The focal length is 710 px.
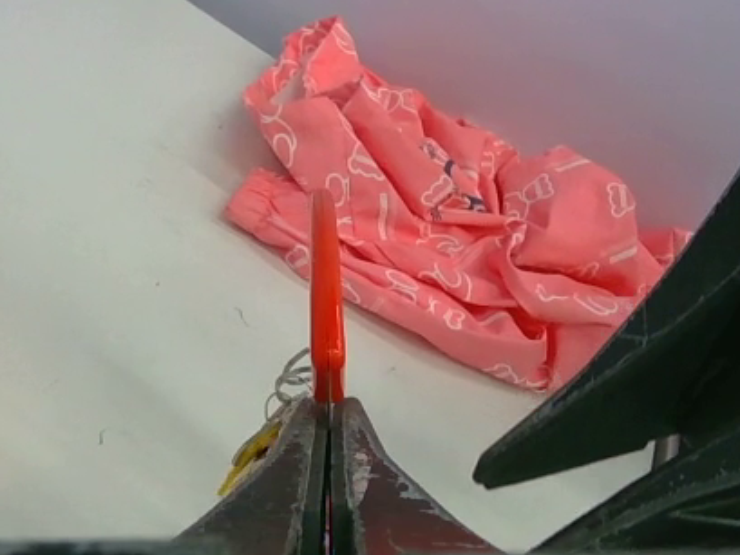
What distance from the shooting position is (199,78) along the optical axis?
67.6 cm

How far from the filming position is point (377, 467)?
0.333ft

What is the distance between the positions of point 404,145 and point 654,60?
300 millimetres

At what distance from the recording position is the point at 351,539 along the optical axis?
7.5cm

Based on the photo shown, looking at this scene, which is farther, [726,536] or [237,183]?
[237,183]

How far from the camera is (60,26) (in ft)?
2.085

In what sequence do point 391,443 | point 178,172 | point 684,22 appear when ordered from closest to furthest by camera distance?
point 391,443
point 178,172
point 684,22

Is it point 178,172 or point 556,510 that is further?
point 178,172

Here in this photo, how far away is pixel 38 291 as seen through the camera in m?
0.401

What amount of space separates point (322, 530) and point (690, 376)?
144mm

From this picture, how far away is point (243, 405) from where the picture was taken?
40.8 centimetres

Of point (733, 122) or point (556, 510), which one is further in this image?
point (733, 122)

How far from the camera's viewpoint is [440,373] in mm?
513

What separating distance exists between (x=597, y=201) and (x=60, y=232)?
43.4cm

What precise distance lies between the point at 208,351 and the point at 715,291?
311 mm

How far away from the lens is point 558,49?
0.731 meters

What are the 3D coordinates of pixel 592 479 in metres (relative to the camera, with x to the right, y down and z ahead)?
(0.159, 0.145, 0.502)

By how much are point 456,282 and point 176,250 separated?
8.03 inches

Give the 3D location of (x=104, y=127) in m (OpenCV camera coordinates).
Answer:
(-0.208, -0.117, 0.549)

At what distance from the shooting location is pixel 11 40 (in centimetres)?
58.3

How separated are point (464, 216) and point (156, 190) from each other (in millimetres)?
246

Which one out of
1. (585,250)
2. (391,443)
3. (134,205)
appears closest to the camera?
(391,443)

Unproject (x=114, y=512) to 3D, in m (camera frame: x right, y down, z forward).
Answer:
(-0.121, 0.112, 0.324)
